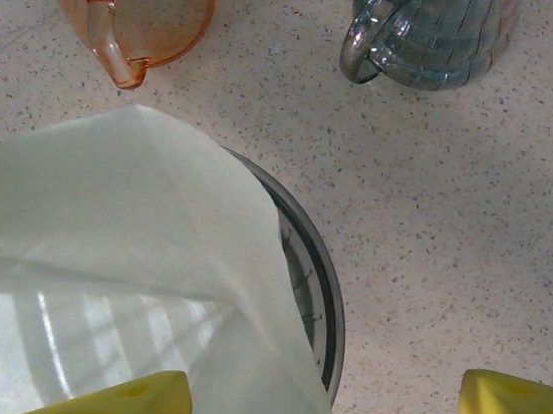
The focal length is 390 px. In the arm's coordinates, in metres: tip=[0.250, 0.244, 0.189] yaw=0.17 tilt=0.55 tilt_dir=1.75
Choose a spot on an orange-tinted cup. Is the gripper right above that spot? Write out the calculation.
Orange-tinted cup: pixel (137, 24)
Spot straight below the gripper: (325, 319)
Gap right in the picture ≈ -0.134 m
Gap up in the picture ≈ 0.216 m
Picture right, in the arm's axes = (cos(yaw), sin(yaw)) = (cos(0.17), sin(0.17)) = (0.986, 0.169)
Picture up, in the arm's axes = (-sin(yaw), cos(yaw)) = (-0.169, 0.986)
Move = gap right × picture right + gap up × picture up = -0.134 × (0.986, 0.169) + 0.216 × (-0.169, 0.986) = (-0.169, 0.190) m
New position = tip + move = (0.250, 0.244) + (-0.169, 0.190) = (0.081, 0.434) m
Distance to move = √((-0.169)² + 0.190²) = 0.254 m
Lined up (within 0.02 m)? 0.254 ≥ 0.02, so no
